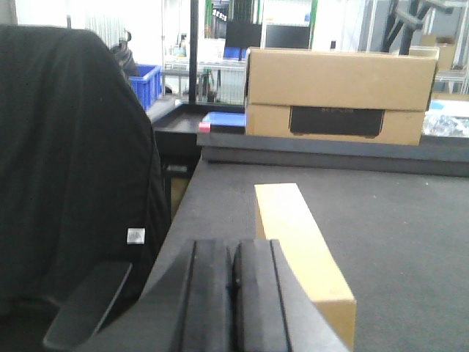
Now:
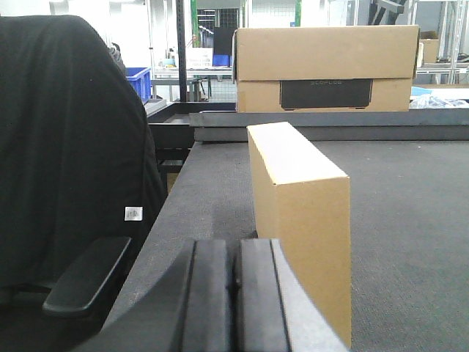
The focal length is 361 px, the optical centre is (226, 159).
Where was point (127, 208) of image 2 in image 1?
[129, 230]
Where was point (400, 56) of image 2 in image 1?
[415, 88]
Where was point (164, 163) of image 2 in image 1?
[169, 167]
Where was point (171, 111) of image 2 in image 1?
[179, 112]
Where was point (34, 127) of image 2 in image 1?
[42, 143]
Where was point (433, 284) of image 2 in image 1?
out of view
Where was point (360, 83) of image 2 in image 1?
[372, 113]
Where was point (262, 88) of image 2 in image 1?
[272, 111]
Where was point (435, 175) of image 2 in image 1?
[441, 224]
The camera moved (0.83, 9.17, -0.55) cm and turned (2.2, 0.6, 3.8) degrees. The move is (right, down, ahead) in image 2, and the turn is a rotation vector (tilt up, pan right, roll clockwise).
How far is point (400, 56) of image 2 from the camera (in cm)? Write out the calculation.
Match in image 1: (415, 88)
Lens distortion: small
With the camera's turn undone = (415, 88) rotated by (-2.2, -0.6, -3.8) degrees = (404, 91)
Parallax in y = 91 - 56 = 35 px
Pixels from centre = 91 - 159 = -68 px
Depth = (focal length * move down - pixels from centre * move ahead) / parallax = (361 * 9.17 - (-68) * (-0.55)) / 35 = (3310.37 - 37.4) / 35 = 3272.97 / 35 = 93.5 cm
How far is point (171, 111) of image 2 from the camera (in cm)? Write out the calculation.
Match in image 1: (179, 112)
Lens distortion: small
With the camera's turn undone = (179, 112) rotated by (-2.2, -0.6, -3.8) degrees = (173, 129)
Parallax in y = 129 - 111 = 18 px
Pixels from centre = 129 - 159 = -30 px
Depth = (focal length * move down - pixels from centre * move ahead) / parallax = (361 * 9.17 - (-30) * (-0.55)) / 18 = (3310.37 - 16.5) / 18 = 3293.87 / 18 = 183.0 cm
